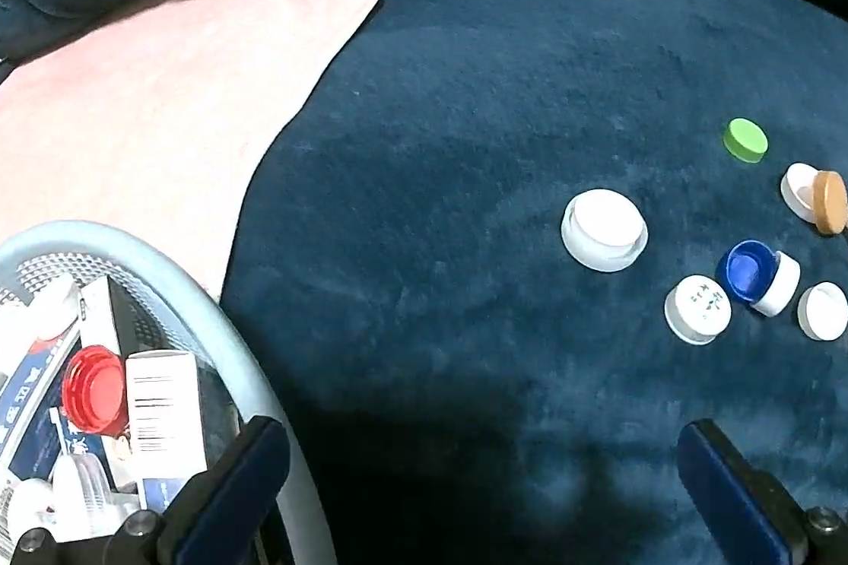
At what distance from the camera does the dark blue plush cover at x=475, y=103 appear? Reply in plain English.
Looking through the camera, the dark blue plush cover at x=475, y=103 is about 26.2 cm away.
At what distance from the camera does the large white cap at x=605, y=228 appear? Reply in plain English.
Looking through the camera, the large white cap at x=605, y=228 is about 20.6 cm away.
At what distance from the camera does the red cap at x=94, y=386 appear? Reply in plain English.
Looking through the camera, the red cap at x=94, y=386 is about 11.7 cm away.
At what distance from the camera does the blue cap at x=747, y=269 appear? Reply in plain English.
Looking through the camera, the blue cap at x=747, y=269 is about 21.3 cm away.
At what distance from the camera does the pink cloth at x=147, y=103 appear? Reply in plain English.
Looking through the camera, the pink cloth at x=147, y=103 is about 25.3 cm away.
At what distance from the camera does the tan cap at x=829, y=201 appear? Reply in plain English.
Looking through the camera, the tan cap at x=829, y=201 is about 22.1 cm away.
